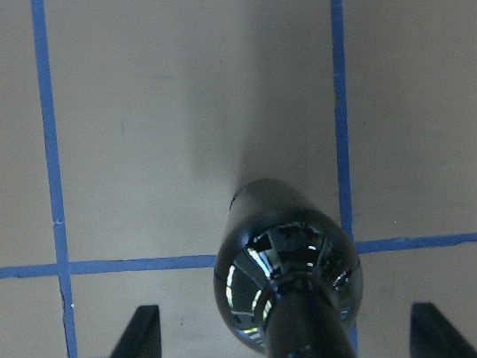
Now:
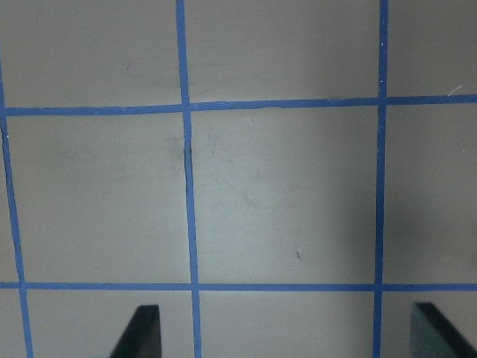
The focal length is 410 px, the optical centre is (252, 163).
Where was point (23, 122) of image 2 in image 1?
[99, 283]
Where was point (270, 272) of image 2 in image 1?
out of view
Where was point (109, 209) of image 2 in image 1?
out of view
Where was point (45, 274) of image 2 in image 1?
out of view
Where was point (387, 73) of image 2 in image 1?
out of view
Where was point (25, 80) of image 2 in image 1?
[102, 221]
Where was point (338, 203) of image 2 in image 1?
out of view
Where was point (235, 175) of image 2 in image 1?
hidden
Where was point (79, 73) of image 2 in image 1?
[188, 207]
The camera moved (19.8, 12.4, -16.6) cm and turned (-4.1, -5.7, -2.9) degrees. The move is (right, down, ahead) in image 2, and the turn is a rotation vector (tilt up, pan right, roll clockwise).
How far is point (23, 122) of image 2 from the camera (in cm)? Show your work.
Same point in image 1: (99, 283)
Lens distortion: small
Without the rotation = (99, 283) rotated by (4.1, 5.7, 2.9) degrees = (141, 242)
Parallax in y = 242 - 122 = 120 px
Pixels from centre = 242 - 163 = 79 px
Depth = (focal length * move down - pixels from centre * move ahead) / parallax = (410 * 12.4 - 79 * (-16.6)) / 120 = (5084 - (-1311.4)) / 120 = 6395.4 / 120 = 53.3 cm
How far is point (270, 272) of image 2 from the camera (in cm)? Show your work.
Same point in image 1: out of view, so can't triangulate
Depth by eye: about 54.0 cm
